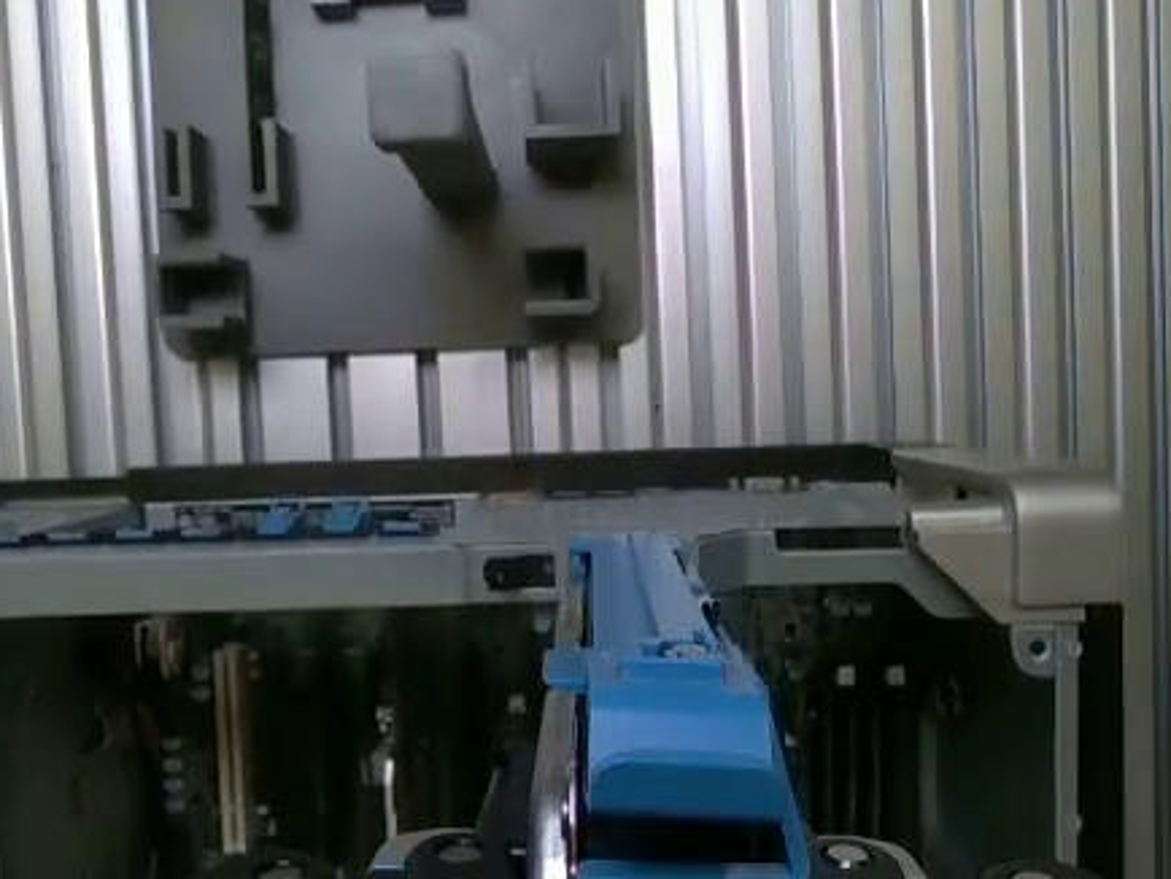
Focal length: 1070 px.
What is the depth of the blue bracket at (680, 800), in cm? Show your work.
Physical span ≈ 2.0 cm
Edges: (586, 808), (790, 791)
Apparent span = √((790 - 586)² + (808 - 791)²) = 205 px
Distance = focal length · physical span / apparent span = 1070 · 2.0 / 205 = 10.4 cm
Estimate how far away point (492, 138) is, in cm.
44.8
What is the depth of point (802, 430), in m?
0.457
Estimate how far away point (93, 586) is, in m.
0.297
